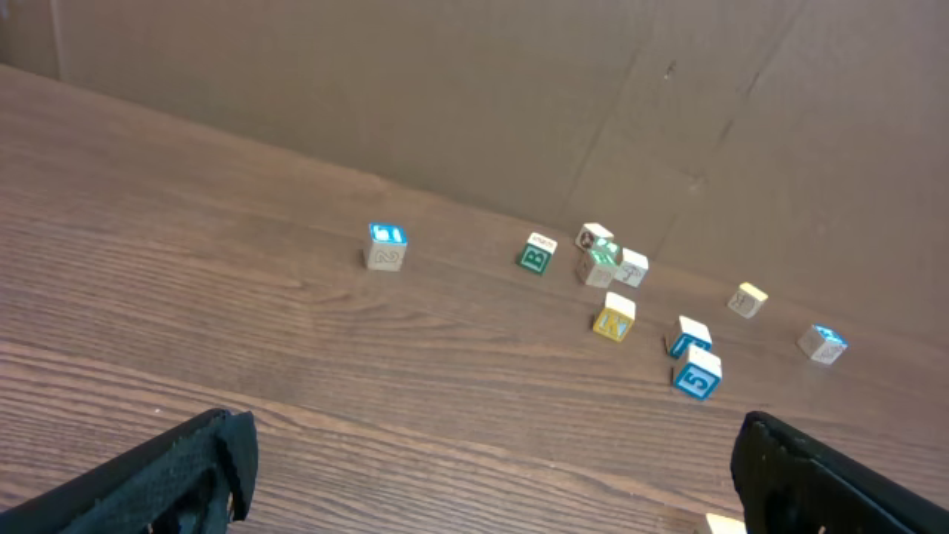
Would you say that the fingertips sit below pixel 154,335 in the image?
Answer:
Yes
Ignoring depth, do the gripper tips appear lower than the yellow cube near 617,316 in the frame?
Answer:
Yes
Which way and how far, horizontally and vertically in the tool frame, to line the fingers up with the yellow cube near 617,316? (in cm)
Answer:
Right by 13.1 cm and down by 16.5 cm
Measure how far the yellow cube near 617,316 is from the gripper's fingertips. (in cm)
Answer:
Roughly 37.5 cm
